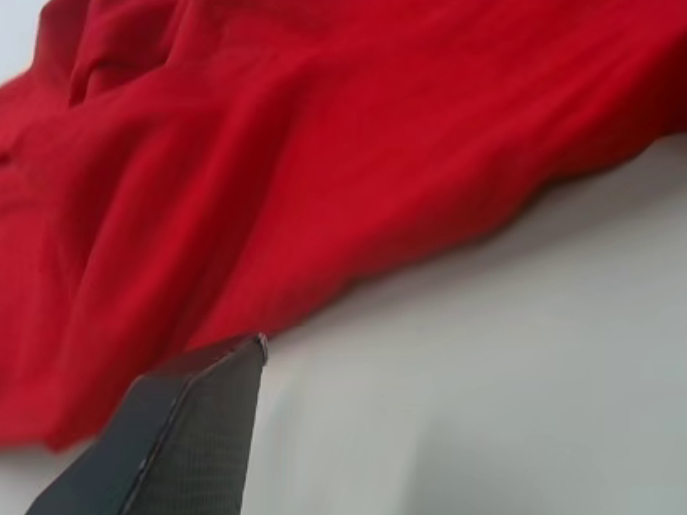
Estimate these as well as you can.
**The surface at [467, 69] to the surface at [10, 114], how far in cm? Leave out the unit.**
19.0

**Report the depth value at the surface at [666, 121]. [cm] Leave out the unit.**
11.1

**Does the surface at [109, 281] lie beyond 40 centimetres of the camera? Answer yes or no.**
no

**Do you think the surface at [472, 79] or the surface at [10, 114] is closer to the camera?**
surface at [472, 79]

